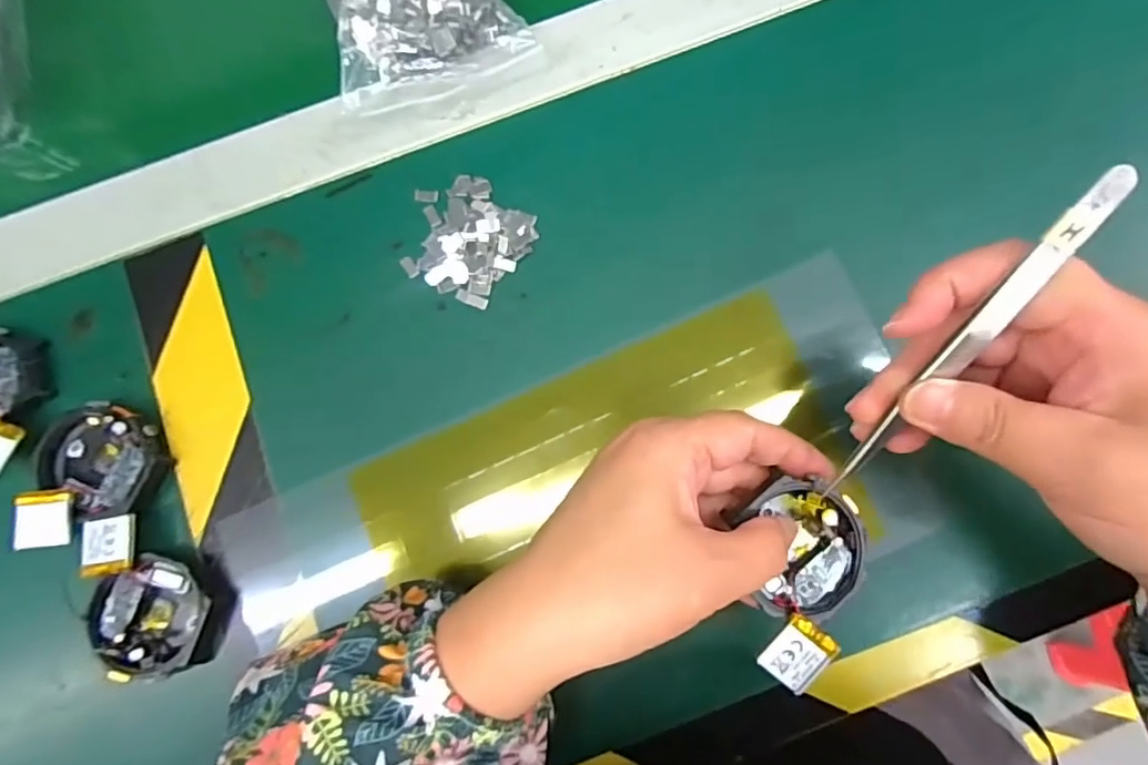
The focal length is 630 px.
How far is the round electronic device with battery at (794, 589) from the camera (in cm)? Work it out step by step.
Edges: (778, 471), (819, 675)
Physical size: about 7.5 cm
Size in pixels = sqrt((819 - 778)^2 + (675 - 471)^2) = 208 px
Depth = focal length * physical size / size in pixels = 630 * 7.5 / 208 = 22.7 cm
